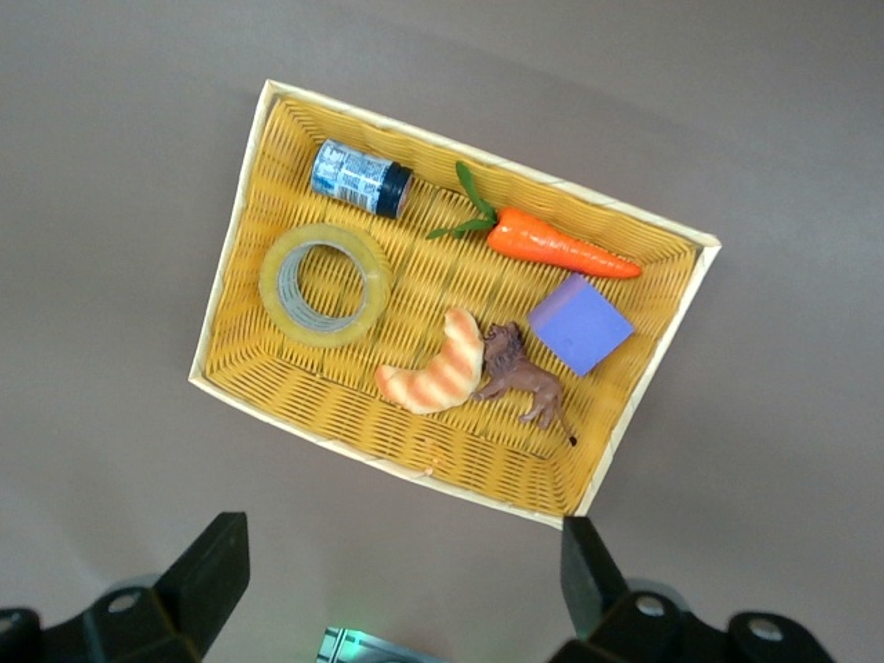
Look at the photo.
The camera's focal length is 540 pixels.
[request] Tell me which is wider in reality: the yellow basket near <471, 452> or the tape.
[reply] The yellow basket
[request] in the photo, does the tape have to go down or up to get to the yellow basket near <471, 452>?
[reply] Down
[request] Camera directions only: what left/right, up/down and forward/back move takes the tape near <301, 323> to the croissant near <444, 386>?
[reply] Right 5.1 inches, then down 2.3 inches, then forward 0.5 inches
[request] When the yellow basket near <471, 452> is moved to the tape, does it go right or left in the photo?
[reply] Left
